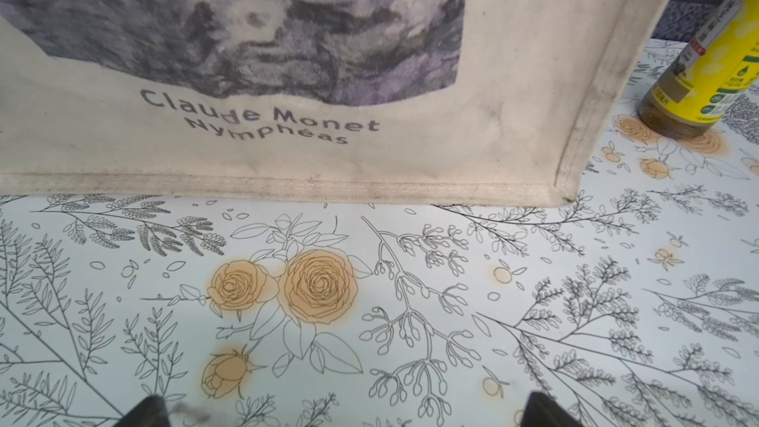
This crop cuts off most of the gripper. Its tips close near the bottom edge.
measured fingertip distance to the cream tote bag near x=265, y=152 = 127 mm
the small yellow-labelled bottle left or right of hand = right
wrist image vertical delta from the gripper axis to the small yellow-labelled bottle = 69 mm up
the small yellow-labelled bottle along-axis offset from fingertips = 168 mm
